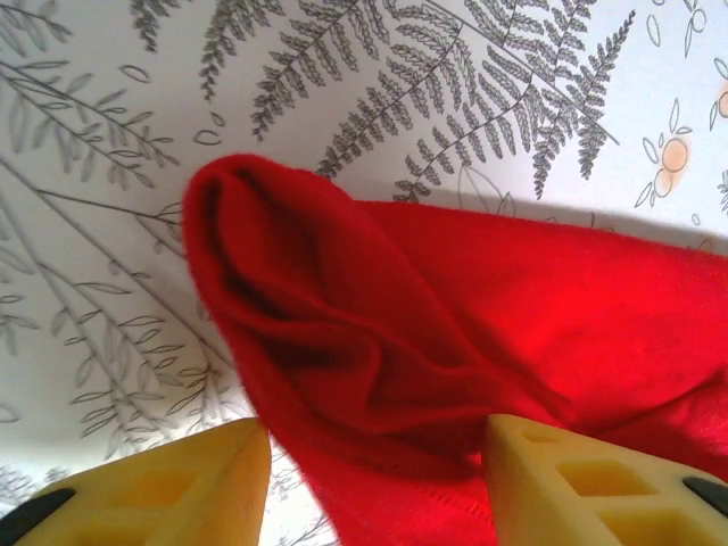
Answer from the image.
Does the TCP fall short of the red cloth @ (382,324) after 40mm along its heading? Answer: No
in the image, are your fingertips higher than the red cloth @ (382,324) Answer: No
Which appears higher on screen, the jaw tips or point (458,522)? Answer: The jaw tips
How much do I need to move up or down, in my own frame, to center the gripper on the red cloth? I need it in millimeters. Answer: Up 17mm
